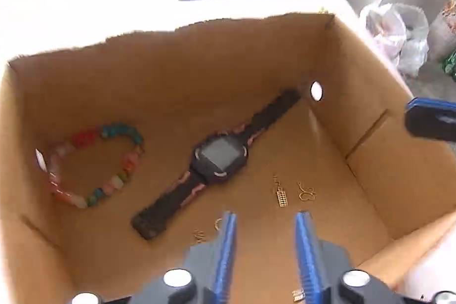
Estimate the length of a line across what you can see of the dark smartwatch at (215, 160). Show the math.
Physical span ≈ 3.9 cm
Opposite edges: (201, 142), (230, 178)
Span in pixels = √((230 - 201)² + (178 - 142)²) = 46 px
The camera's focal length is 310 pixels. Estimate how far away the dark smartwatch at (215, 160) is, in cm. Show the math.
Distance from the camera = focal length · physical span / span in pixels = 310 · 3.9 / 46 = 26.3 cm
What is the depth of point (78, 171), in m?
0.223
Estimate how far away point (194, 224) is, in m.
0.235
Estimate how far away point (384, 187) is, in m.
0.267
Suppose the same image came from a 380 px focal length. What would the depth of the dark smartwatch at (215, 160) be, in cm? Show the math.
Distance from the camera = focal length · physical span / span in pixels = 380 · 3.9 / 46 = 32.2 cm
